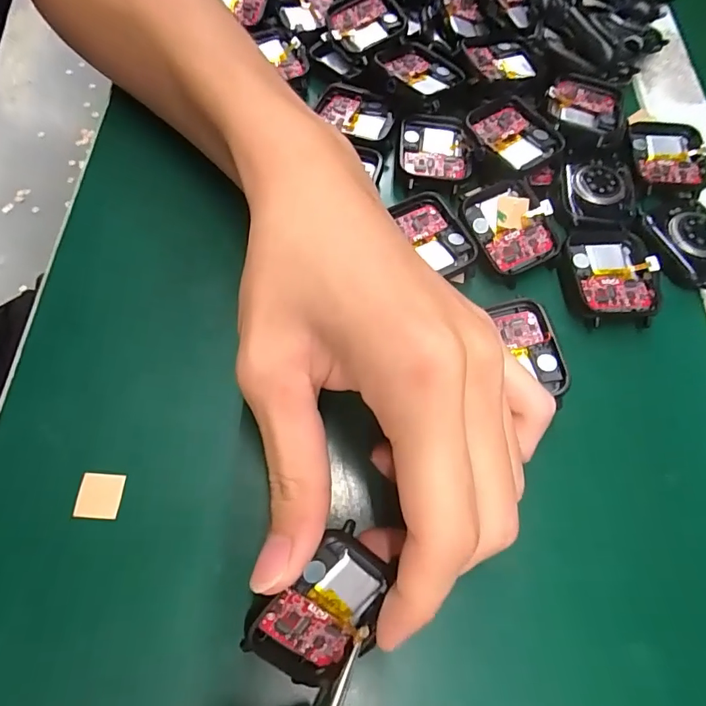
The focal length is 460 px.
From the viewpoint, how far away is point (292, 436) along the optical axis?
142mm

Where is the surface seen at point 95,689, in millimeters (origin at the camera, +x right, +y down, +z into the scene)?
(-86, 111, 153)

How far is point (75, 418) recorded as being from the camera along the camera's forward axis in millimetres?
172

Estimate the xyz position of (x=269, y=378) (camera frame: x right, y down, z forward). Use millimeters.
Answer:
(-26, 8, 140)

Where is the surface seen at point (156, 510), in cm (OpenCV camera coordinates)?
(-7.5, 6.0, 17.4)

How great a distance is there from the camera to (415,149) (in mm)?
235

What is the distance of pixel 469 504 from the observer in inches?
4.91

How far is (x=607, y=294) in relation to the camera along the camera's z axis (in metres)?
0.21

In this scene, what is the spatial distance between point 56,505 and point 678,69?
1.294 ft

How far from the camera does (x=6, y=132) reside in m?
1.26

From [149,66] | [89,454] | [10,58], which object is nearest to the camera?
[89,454]

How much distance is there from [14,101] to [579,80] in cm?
168.3

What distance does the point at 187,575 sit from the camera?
0.17 meters

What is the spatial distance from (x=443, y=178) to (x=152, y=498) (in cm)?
19.2

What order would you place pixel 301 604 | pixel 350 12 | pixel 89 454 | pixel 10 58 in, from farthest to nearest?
1. pixel 10 58
2. pixel 350 12
3. pixel 89 454
4. pixel 301 604

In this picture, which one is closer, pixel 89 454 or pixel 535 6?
pixel 89 454

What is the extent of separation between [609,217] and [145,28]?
8.99 inches

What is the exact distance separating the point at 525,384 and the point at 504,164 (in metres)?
0.12

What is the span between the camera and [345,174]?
0.547 ft

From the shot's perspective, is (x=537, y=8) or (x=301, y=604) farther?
(x=537, y=8)

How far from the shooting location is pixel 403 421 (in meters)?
0.12

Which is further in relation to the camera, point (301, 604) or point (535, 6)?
point (535, 6)

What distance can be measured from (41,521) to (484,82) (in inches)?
11.00
